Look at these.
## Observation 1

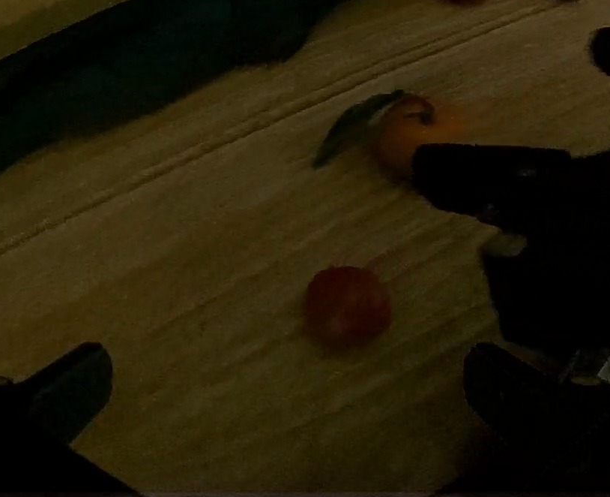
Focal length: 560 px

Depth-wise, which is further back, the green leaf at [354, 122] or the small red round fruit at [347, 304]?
the green leaf
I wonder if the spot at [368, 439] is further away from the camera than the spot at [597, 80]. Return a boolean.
false
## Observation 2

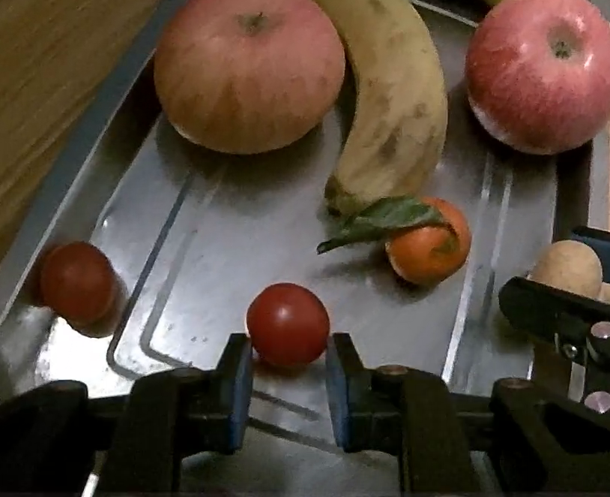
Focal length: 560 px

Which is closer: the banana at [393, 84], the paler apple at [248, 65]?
the paler apple
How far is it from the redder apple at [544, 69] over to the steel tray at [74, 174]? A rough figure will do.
about 7 inches
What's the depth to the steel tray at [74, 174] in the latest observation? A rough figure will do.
about 7 inches
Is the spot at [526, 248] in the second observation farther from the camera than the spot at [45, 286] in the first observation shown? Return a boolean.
true
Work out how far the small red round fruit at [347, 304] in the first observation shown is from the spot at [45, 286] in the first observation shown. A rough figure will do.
about 4 inches
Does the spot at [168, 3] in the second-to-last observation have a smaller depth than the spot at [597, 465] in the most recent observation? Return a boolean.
false
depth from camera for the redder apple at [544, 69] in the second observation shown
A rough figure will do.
about 8 inches
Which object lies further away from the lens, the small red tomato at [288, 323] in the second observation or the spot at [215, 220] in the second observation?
the spot at [215, 220] in the second observation
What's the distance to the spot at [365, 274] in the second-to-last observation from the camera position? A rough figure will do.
about 7 inches
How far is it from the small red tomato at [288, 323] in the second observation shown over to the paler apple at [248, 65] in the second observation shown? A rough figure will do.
about 3 inches
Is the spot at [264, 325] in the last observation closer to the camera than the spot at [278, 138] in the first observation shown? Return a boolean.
true
